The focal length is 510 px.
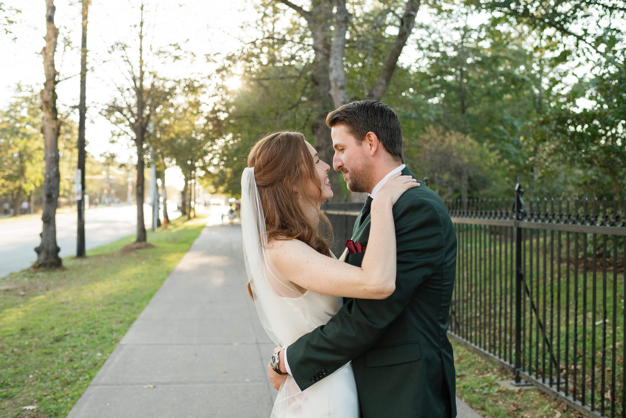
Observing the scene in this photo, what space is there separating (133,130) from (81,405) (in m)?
15.8

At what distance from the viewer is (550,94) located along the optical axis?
1820 cm

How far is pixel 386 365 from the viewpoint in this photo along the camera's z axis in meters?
1.99

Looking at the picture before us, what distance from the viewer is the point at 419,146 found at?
20.6 m

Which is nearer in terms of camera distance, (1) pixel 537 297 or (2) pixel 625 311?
(2) pixel 625 311

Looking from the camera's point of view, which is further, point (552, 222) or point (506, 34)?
point (506, 34)

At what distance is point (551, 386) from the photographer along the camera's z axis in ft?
15.5

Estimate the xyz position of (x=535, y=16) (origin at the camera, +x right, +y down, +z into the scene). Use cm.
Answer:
(359, -312, 828)

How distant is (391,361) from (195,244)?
2000 cm

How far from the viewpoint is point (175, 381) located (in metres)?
5.07

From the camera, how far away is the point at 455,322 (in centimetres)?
692

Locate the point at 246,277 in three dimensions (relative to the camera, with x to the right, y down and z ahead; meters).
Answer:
(-1.67, 1.72, 12.88)

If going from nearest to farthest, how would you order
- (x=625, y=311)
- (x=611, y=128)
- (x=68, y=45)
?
(x=625, y=311) < (x=611, y=128) < (x=68, y=45)

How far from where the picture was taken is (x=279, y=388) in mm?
2324

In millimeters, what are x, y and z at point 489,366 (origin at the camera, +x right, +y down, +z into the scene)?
(2001, 1782, 5812)

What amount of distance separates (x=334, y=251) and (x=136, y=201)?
15465 millimetres

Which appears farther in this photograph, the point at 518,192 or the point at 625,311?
the point at 518,192

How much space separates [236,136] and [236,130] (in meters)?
3.88

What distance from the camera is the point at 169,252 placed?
58.0 feet

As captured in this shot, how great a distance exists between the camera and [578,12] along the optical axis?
7.74 metres

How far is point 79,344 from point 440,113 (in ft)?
47.5

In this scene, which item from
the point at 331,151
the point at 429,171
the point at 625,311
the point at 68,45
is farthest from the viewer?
the point at 429,171

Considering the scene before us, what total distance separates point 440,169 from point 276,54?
39.4ft
